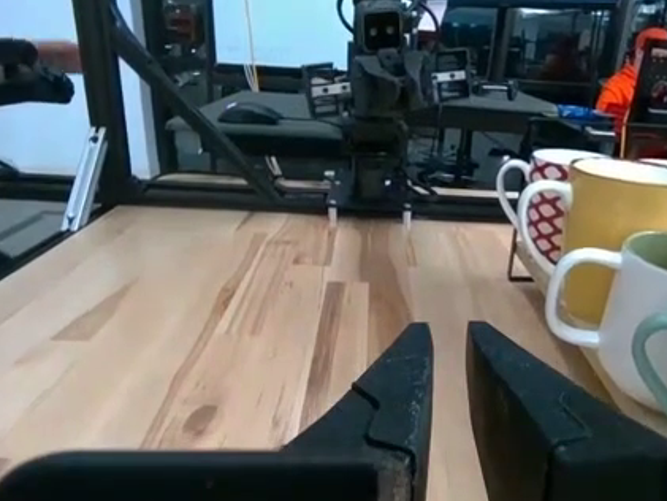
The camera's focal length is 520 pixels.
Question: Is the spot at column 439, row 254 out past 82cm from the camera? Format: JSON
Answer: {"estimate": false}

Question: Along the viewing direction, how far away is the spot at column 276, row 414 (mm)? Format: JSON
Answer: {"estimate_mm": 360}

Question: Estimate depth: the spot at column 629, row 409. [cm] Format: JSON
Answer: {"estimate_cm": 29.6}

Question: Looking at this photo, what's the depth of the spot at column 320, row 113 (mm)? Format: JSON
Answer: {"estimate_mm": 571}

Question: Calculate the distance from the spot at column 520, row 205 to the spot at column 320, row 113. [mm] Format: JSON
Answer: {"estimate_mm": 267}

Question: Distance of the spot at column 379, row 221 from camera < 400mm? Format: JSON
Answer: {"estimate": false}

